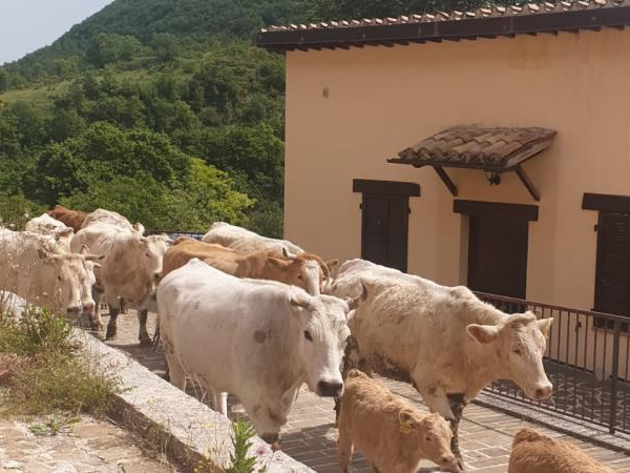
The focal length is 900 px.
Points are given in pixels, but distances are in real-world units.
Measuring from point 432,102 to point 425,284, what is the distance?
6893mm

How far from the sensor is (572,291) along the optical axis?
13.9m

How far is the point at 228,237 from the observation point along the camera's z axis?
1532 cm

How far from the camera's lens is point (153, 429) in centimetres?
577

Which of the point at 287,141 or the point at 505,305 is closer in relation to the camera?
the point at 505,305

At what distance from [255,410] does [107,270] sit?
7.57 meters

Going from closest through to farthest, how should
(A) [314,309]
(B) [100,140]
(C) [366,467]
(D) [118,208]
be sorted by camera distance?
(A) [314,309], (C) [366,467], (D) [118,208], (B) [100,140]

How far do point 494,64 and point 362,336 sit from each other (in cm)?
668

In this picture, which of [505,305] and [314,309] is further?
[505,305]

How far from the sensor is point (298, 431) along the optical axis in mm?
9765

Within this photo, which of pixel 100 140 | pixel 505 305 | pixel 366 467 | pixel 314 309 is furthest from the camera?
pixel 100 140

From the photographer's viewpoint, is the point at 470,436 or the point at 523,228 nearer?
the point at 470,436

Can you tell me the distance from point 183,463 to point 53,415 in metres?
1.45

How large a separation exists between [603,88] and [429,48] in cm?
364

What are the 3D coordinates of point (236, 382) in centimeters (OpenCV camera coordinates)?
(-66, 123, 764)

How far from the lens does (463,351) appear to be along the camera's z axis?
8935mm

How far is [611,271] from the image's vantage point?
1323cm

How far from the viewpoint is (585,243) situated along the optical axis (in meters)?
13.6

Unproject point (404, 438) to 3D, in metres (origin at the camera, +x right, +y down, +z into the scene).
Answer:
(0.71, 1.60, 7.17)

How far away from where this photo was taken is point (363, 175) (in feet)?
57.3

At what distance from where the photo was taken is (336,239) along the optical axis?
18.2m

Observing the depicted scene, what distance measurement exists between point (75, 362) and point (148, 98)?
49052 millimetres

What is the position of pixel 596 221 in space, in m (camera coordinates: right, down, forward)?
(4.14, -0.22, 13.42)
